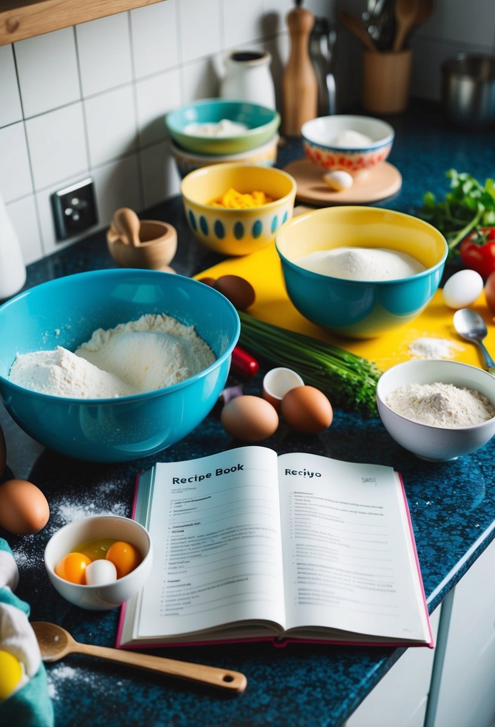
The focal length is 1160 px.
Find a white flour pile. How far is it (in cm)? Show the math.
Position in the image: (117, 360)
Edges: (10, 379), (208, 346)
Apparent size = √((208 − 10)² + (379 − 346)²) = 201 px
Actual size ≈ 22.0 cm
Depth = focal length × actual size ÷ apparent size = 1160 × 22.0 ÷ 201 = 127.0 cm
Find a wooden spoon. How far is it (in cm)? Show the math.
Position in the image: (172, 667)
Edges: (36, 635), (246, 683)
Apparent size = √((246 − 36)² + (683 − 635)²) = 215 px
Actual size ≈ 19.4 cm
Depth = focal length × actual size ÷ apparent size = 1160 × 19.4 ÷ 215 = 104.7 cm
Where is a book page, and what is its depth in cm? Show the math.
Position in the image: (213, 544)
Edges: (188, 632), (239, 448)
Apparent size = √((239 − 188)² + (632 − 448)²) = 191 px
Actual size ≈ 18.7 cm
Depth = focal length × actual size ÷ apparent size = 1160 × 18.7 ÷ 191 = 113.6 cm
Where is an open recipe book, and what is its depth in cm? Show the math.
Position in the image: (276, 553)
Edges: (154, 549), (417, 562)
Apparent size = √((417 − 154)² + (562 − 549)²) = 263 px
Actual size ≈ 25.7 cm
Depth = focal length × actual size ÷ apparent size = 1160 × 25.7 ÷ 263 = 113.4 cm
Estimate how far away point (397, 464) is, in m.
1.27
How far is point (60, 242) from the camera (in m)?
1.71
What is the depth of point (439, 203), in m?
1.76
